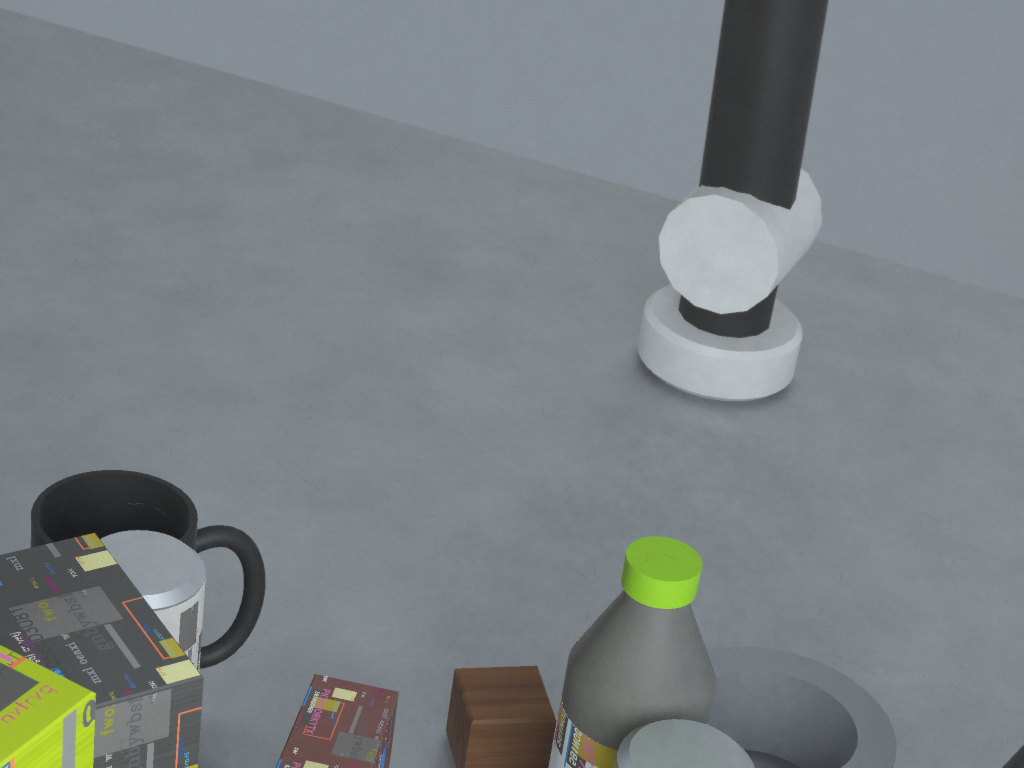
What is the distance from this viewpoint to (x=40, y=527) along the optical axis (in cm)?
92.1

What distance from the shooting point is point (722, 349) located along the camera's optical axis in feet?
4.259

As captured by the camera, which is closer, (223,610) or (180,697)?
(180,697)

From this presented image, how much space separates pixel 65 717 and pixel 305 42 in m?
3.203

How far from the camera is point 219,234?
1420 mm

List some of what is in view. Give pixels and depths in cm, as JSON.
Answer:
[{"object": "bottle", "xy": [636, 659], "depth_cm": 84.0}]

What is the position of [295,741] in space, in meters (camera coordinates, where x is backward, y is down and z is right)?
(-0.928, 0.153, -0.093)

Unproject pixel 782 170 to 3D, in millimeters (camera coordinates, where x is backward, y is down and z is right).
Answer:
(-1261, -125, 158)

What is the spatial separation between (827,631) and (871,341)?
0.330 m

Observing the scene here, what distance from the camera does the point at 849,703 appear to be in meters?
0.995

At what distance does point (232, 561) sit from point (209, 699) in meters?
0.112

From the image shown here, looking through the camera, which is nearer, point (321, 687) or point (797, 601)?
point (321, 687)

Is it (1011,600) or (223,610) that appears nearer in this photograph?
(223,610)

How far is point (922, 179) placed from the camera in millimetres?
3599

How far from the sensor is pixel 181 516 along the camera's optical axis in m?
0.958

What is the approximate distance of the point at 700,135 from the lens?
3.640 metres

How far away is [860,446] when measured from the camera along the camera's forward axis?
1.289m

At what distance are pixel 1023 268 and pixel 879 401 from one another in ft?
6.891
